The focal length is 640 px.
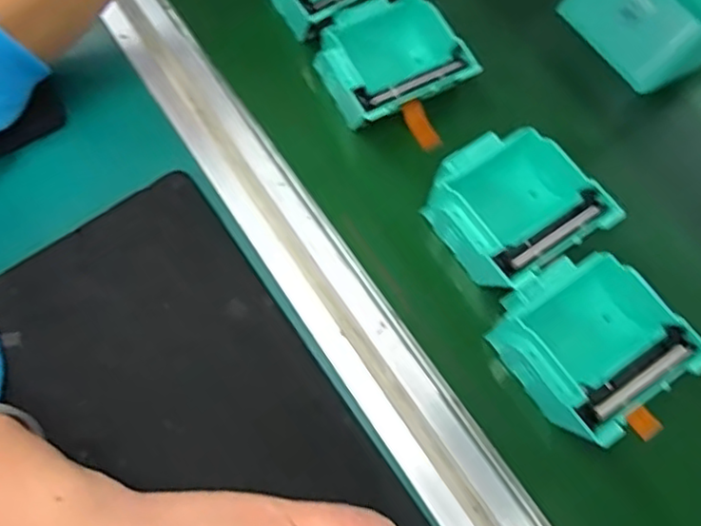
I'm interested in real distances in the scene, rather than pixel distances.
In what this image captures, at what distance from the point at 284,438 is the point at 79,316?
0.418 feet

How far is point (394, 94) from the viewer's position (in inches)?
14.05

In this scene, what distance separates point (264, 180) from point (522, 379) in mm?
180

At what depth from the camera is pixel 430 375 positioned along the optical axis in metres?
0.336

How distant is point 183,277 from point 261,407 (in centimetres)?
8.2

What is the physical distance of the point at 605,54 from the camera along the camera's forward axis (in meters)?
0.382

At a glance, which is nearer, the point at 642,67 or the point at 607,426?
the point at 607,426

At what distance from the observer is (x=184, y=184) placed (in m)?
0.362

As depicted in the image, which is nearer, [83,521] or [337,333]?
[83,521]

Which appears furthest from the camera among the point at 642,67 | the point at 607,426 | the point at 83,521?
the point at 642,67

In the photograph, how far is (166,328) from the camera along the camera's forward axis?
337 millimetres

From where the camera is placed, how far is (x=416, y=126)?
1.298ft

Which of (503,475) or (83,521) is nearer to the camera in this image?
(83,521)

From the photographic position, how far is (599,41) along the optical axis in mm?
382

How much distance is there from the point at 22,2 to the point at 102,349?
188 mm

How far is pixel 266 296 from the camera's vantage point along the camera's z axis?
0.337 meters

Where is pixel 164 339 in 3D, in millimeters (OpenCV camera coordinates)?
(-97, 40, 335)

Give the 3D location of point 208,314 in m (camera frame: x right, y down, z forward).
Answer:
(-0.074, 0.027, 0.336)

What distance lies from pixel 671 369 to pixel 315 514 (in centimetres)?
18.1

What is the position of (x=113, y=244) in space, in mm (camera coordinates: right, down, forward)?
(-130, -10, 354)

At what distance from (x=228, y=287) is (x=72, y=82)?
0.182 metres

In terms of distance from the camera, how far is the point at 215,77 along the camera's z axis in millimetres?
411

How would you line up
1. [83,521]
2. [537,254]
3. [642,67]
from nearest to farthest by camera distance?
[83,521] → [537,254] → [642,67]
